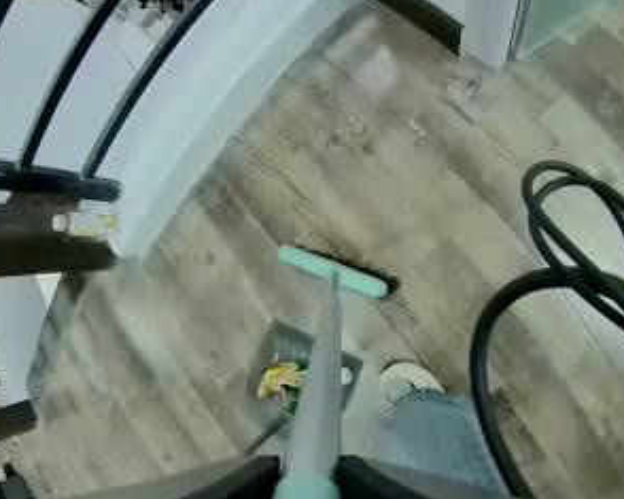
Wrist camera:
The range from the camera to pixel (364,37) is 75.3 centimetres.
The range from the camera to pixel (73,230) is 81.1 centimetres.
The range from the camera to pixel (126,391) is 105.3 centimetres.
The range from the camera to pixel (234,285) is 86.3 centimetres.
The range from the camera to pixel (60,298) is 125.2 centimetres.
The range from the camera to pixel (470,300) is 63.5 centimetres.
